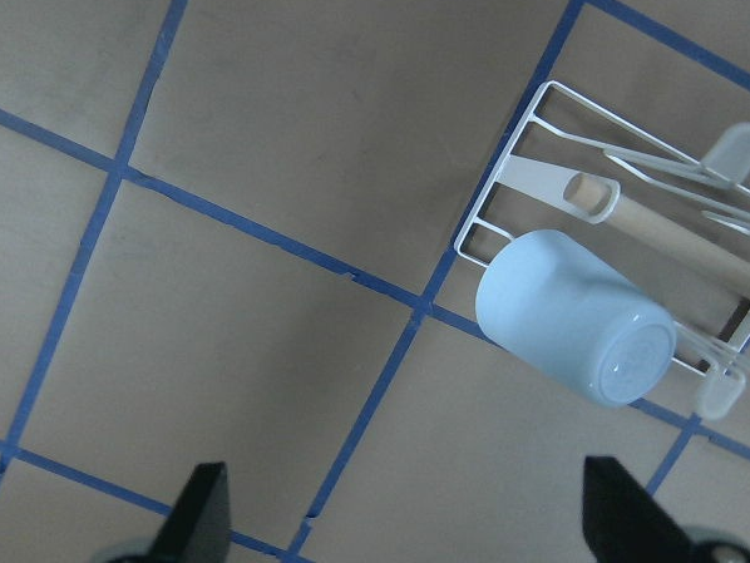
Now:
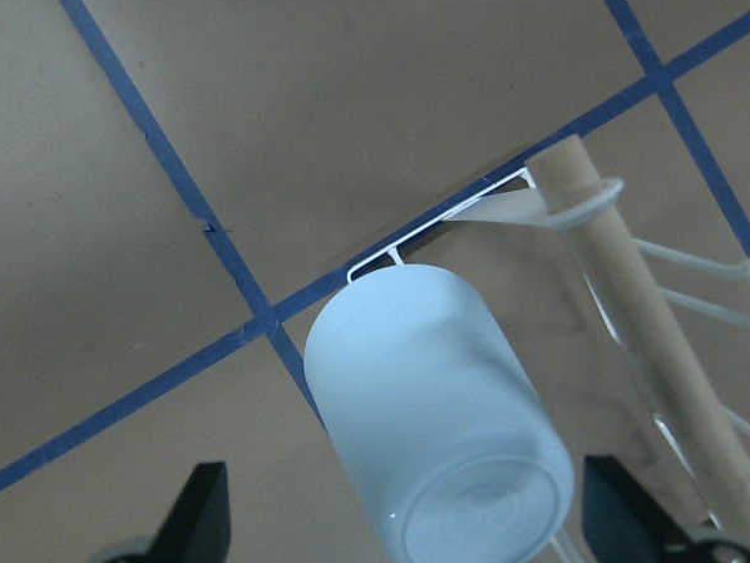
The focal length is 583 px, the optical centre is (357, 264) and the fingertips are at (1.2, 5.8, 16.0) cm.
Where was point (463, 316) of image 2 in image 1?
[563, 261]
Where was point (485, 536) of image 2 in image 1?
[641, 370]
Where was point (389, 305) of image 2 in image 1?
[518, 279]
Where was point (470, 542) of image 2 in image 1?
[635, 376]
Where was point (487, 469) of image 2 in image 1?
[629, 339]
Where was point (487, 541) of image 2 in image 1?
[643, 372]
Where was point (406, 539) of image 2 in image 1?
[604, 392]
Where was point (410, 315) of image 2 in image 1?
[535, 279]
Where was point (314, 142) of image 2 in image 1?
[383, 182]
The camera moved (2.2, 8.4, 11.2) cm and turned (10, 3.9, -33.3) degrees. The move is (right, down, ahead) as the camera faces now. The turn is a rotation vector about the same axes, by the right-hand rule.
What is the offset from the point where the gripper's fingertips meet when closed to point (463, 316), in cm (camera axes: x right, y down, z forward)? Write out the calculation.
Same point in image 1: (563, 261)
Lens distortion: small
With the camera's turn undone = (563, 261) rotated by (-10, -3.9, 33.3) degrees = (466, 462)
Shift in y = 462 - 316 = 146 px
Pixels from centre = 462 - 264 = 198 px
Depth = (focal length * move down - pixels from centre * move ahead) / shift = (583 * 8.4 - 198 * 11.2) / 146 = (4897.2 - 2217.6) / 146 = 2679.6 / 146 = 18.4 cm
Right of the camera = (x - centre x) * depth / focal length = (463 - 357) * 18.4 / 583 = 3.3 cm
Down from the camera = (y - centre y) * depth / focal length = (316 - 264) * 18.4 / 583 = 1.6 cm
Offset = (right, down, depth) - fingertips = (3.3, 1.6, 18.4) - (1.2, 5.8, 16.0) = (2.1, -4.2, 2.4) cm
If I closed now, would that point be between the fingertips? no
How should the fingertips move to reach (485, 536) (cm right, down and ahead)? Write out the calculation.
Same point in image 1: (641, 370)
Lens distortion: small
With the camera's turn undone = (641, 370) rotated by (-10, -3.9, 33.3) degrees = (476, 607)
Shift in y = 607 - 536 = 71 px
Pixels from centre = 607 - 264 = 343 px
Depth = (focal length * move down - pixels from centre * move ahead) / shift = (583 * 8.4 - 343 * 11.2) / 71 = (4897.2 - 3841.6) / 71 = 1055.6 / 71 = 14.9 cm
Right of the camera = (x - centre x) * depth / focal length = (485 - 357) * 14.9 / 583 = 3.3 cm
Down from the camera = (y - centre y) * depth / focal length = (536 - 264) * 14.9 / 583 = 7.0 cm
Offset = (right, down, depth) - fingertips = (3.3, 7.0, 14.9) - (1.2, 5.8, 16.0) = (2.1, 1.2, -1.1) cm
If I closed now, would that point be between the fingertips? maybe
